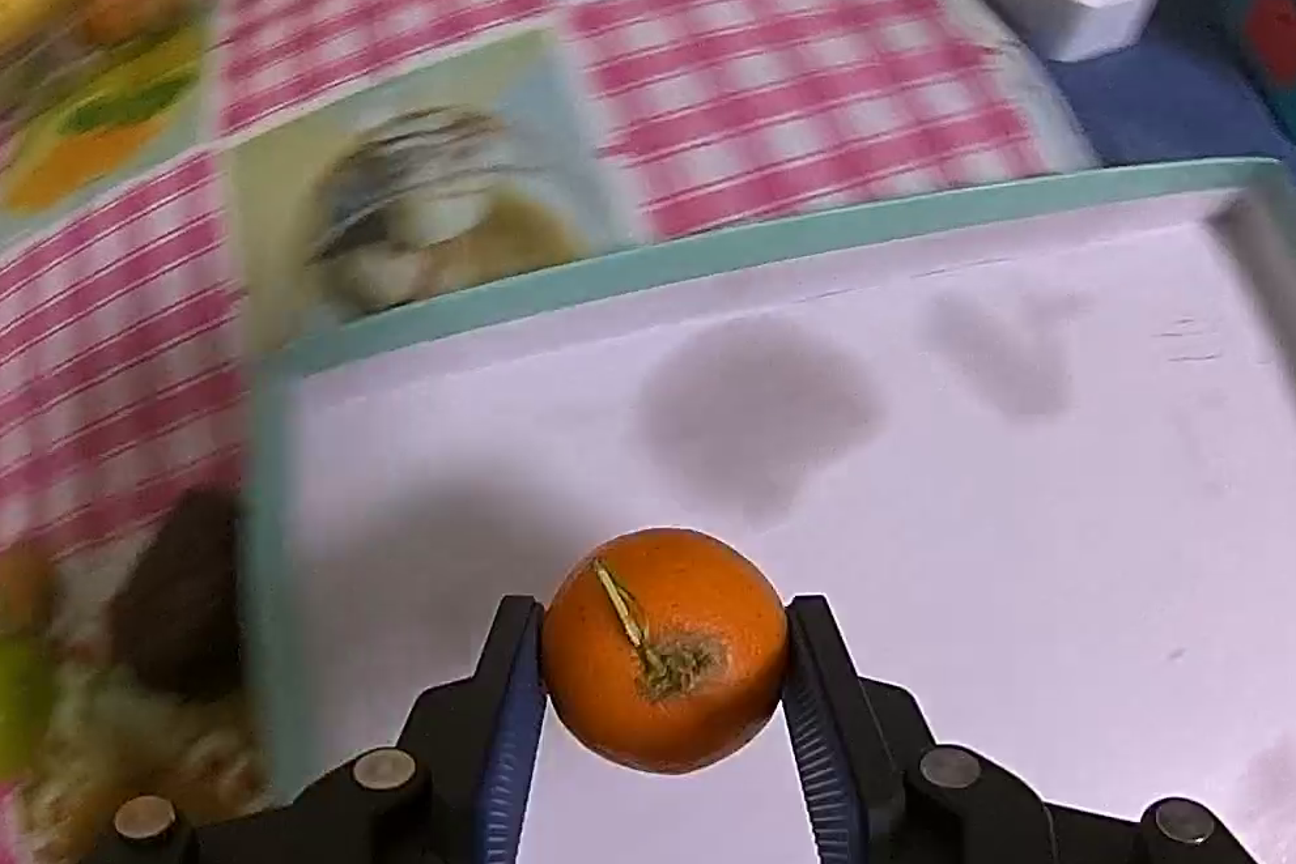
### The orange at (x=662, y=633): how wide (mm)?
Approximately 33 mm

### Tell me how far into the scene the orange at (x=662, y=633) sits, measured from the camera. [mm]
Approximately 98 mm

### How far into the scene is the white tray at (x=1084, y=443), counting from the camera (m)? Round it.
Approximately 0.18 m

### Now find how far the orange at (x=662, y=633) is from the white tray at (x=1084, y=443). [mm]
Approximately 135 mm

